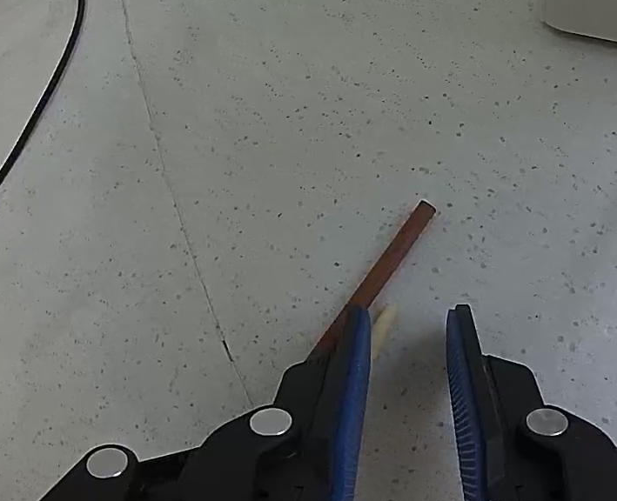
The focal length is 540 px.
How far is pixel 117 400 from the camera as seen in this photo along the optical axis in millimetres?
159

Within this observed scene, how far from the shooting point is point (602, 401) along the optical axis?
0.365 feet

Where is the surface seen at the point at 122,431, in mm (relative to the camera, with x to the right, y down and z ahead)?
(-60, 57, 154)

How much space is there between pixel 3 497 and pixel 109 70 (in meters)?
0.18

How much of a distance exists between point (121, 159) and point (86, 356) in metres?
0.07

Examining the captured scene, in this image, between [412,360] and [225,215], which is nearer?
[412,360]

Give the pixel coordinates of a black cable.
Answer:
(20,146)

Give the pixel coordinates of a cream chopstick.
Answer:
[384,319]

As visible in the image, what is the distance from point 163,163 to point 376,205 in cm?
8.3

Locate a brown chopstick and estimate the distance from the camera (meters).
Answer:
(396,246), 0.144 meters

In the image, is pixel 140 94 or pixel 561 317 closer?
pixel 561 317

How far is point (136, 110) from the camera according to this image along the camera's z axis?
0.671ft

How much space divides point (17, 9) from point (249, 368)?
301 mm

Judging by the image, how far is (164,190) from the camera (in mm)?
182

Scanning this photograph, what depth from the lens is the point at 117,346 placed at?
166mm

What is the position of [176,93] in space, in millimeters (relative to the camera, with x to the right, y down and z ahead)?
(-53, -60, 199)

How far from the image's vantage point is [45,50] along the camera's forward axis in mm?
255

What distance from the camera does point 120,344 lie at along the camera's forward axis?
0.543 ft

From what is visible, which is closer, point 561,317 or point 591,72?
point 561,317

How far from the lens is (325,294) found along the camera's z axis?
0.482 ft
